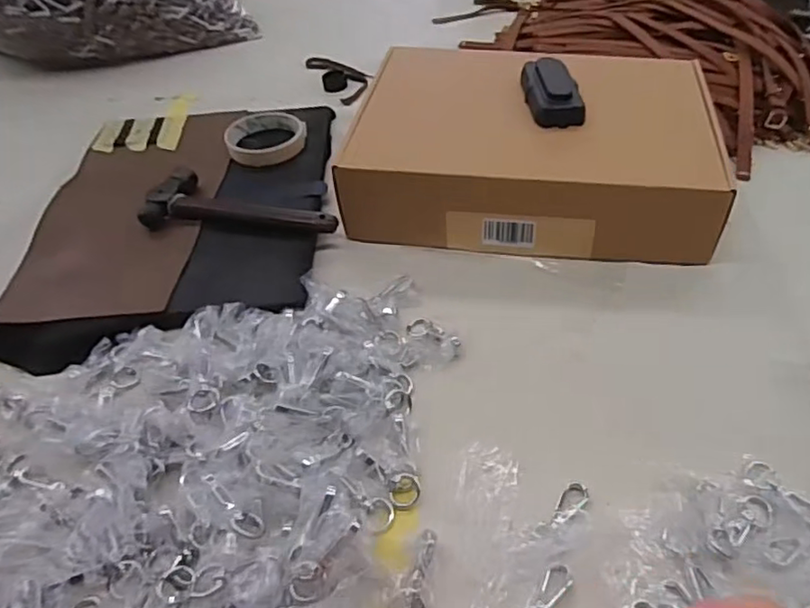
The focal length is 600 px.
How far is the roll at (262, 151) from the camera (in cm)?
69.5
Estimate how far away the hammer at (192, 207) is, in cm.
60.4
